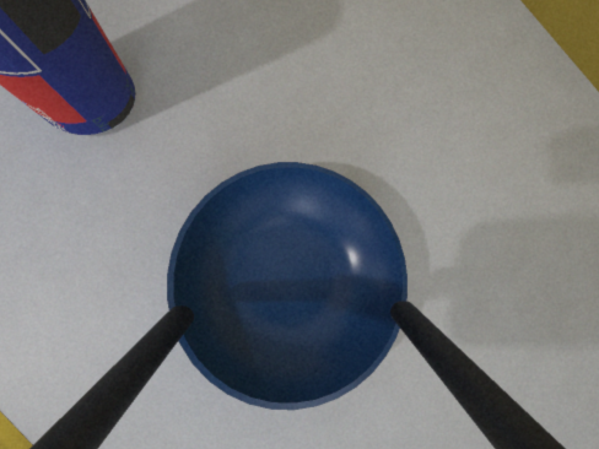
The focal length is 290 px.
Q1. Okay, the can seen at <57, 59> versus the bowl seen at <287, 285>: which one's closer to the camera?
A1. The can.

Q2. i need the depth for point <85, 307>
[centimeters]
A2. ~15.6 centimeters.

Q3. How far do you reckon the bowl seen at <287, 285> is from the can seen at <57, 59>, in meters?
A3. ~0.148 meters.

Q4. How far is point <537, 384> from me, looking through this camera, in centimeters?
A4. ~19.1 centimeters.

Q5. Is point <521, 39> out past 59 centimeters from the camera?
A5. No.

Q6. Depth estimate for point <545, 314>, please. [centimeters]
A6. ~20.2 centimeters.

